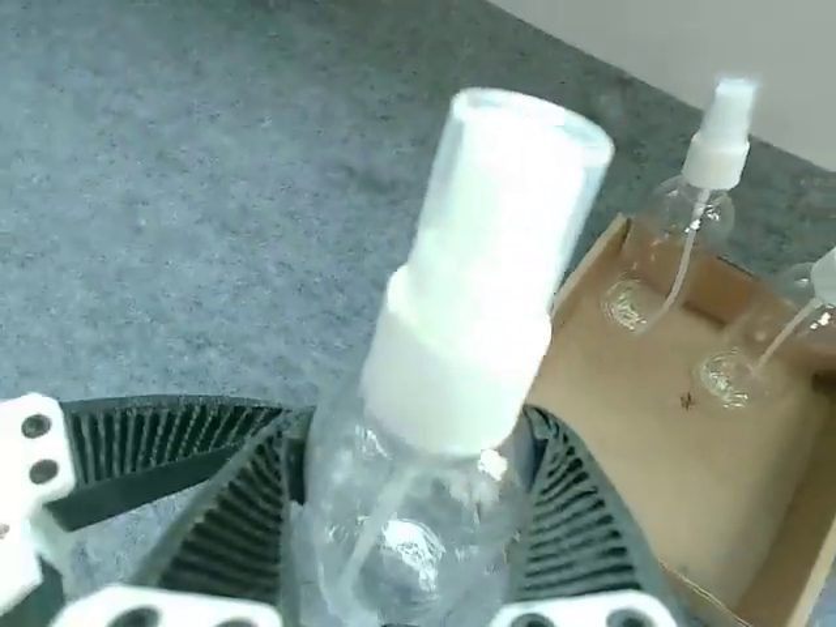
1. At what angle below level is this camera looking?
61 deg
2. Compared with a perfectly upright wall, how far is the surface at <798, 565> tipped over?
5 deg
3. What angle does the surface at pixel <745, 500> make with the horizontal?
1 deg
